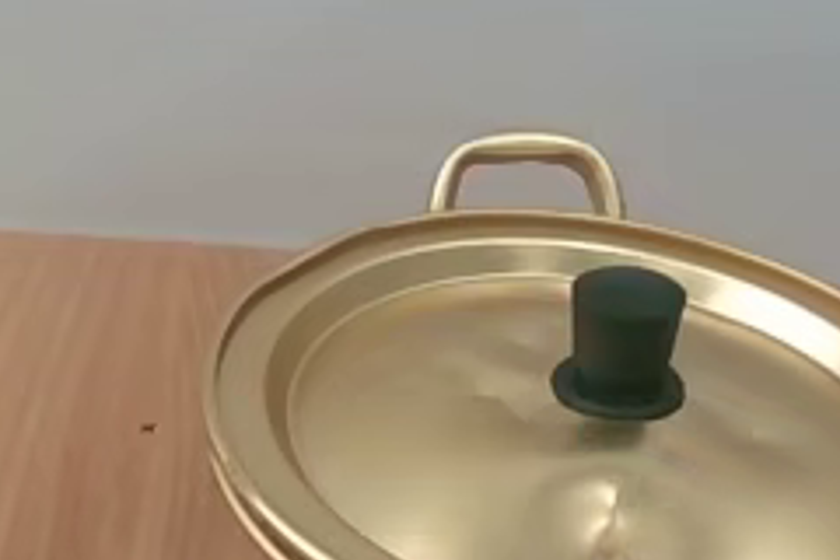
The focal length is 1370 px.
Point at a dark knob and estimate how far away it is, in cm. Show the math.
Pixel: (614, 376)
Edge pixels: (619, 267), (619, 418)
Span in the image = 418 - 267 = 151 px
Real span ≈ 3.1 cm
Depth = focal length * real span / span in the image = 1370 * 3.1 / 151 = 28.1 cm
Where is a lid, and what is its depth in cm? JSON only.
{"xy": [558, 477], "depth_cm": 26.2}
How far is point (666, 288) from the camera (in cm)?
27.7
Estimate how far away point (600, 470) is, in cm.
26.4
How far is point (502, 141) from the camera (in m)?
0.365
